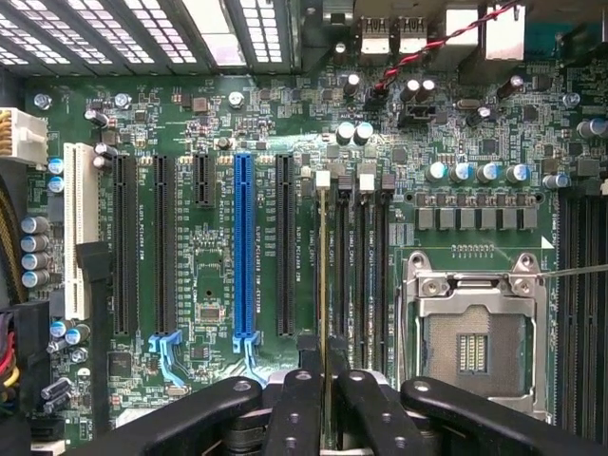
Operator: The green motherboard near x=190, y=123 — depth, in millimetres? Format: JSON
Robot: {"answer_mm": 193}
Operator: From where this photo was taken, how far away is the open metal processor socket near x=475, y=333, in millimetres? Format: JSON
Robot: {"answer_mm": 190}
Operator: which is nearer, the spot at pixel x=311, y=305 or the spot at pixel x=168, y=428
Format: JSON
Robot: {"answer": "spot at pixel x=168, y=428"}
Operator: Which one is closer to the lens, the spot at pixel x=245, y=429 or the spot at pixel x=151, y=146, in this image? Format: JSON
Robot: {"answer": "spot at pixel x=245, y=429"}
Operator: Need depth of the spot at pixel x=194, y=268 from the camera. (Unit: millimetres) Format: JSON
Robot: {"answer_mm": 194}
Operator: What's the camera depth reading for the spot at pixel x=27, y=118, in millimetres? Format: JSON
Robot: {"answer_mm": 178}
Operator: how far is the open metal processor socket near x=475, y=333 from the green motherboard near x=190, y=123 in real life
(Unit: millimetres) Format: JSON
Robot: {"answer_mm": 182}
